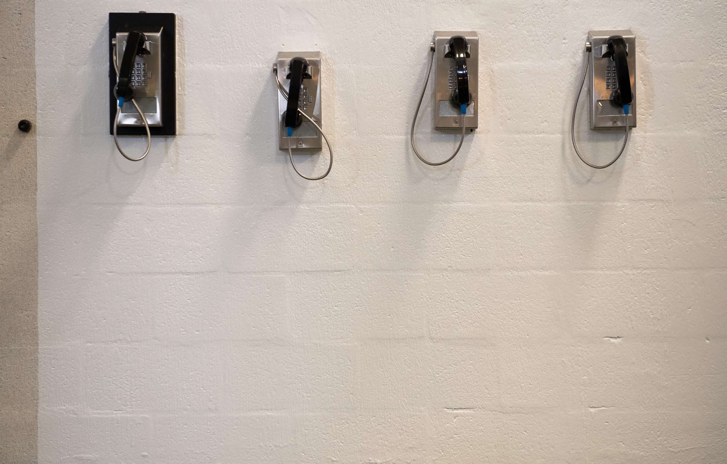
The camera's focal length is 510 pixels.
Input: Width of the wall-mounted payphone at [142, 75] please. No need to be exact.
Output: 20 cm
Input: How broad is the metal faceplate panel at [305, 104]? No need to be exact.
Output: 13 cm
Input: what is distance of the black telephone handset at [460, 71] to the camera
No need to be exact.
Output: 143 cm
